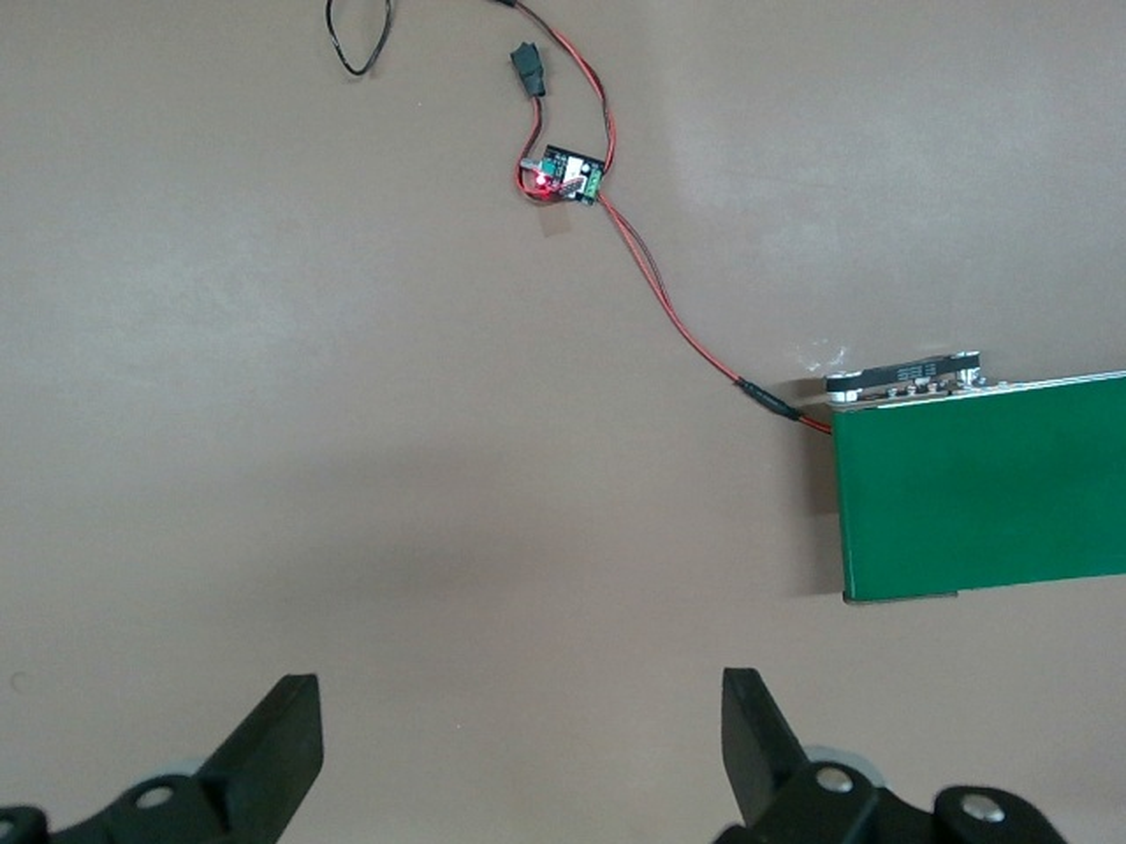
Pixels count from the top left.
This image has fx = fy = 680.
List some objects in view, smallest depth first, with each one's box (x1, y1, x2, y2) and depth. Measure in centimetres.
1. green circuit board: [832, 373, 1126, 601], 49.6 cm
2. black connector: [510, 42, 545, 97], 52.6 cm
3. black connector: [735, 378, 802, 420], 56.5 cm

